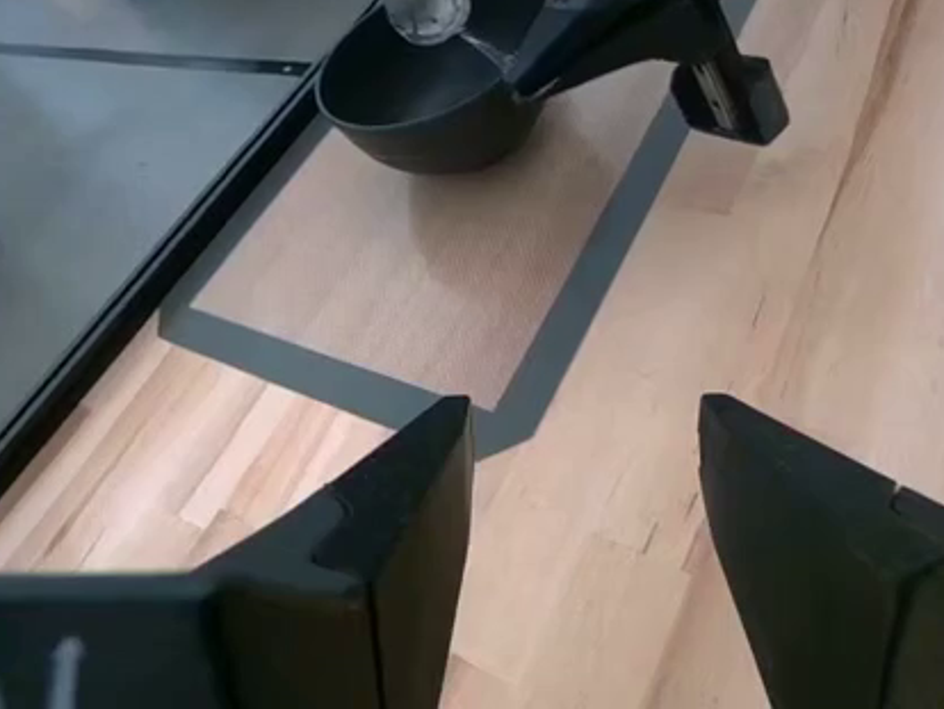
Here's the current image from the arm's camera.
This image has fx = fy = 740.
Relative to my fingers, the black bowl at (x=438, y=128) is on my left.
